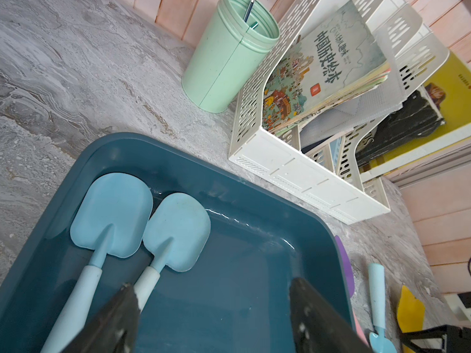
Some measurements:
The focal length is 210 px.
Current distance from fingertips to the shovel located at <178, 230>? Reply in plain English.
173mm, roughly.
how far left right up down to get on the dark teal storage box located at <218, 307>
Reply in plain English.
About 5mm right and 169mm down.
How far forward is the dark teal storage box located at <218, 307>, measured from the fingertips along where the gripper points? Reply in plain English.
About 96mm along the axis.
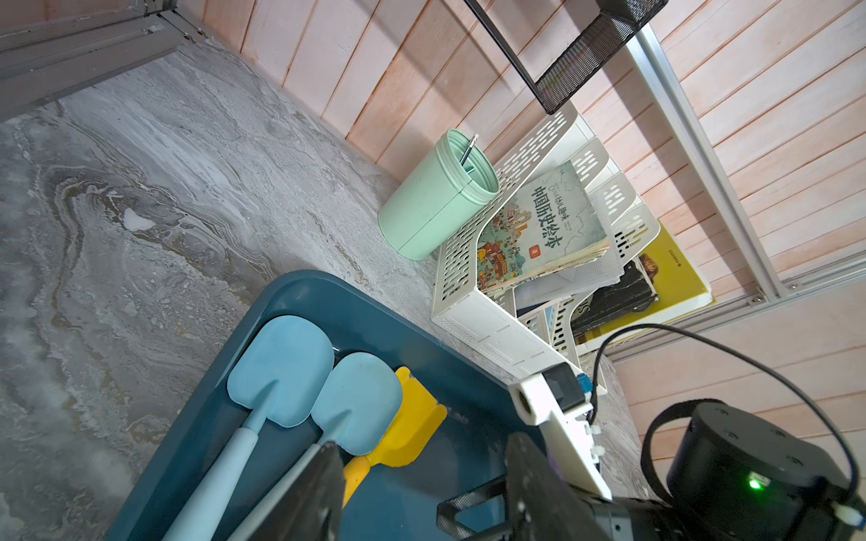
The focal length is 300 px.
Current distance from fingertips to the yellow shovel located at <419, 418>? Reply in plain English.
239mm, roughly.
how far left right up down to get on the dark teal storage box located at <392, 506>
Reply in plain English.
About 30mm left and 210mm down.
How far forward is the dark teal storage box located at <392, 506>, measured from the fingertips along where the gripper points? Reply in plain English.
About 95mm along the axis.
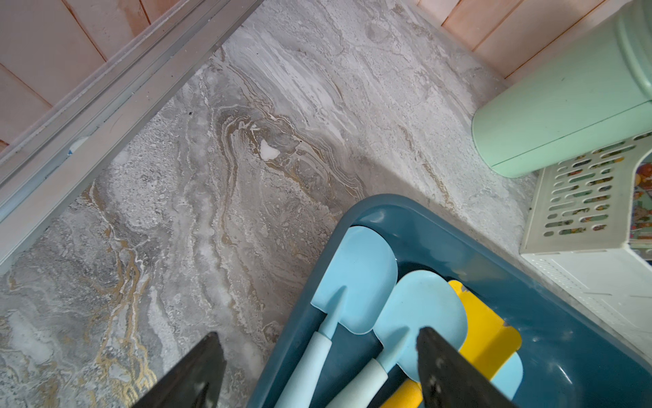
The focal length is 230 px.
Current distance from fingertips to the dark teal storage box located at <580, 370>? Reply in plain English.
313mm, roughly.
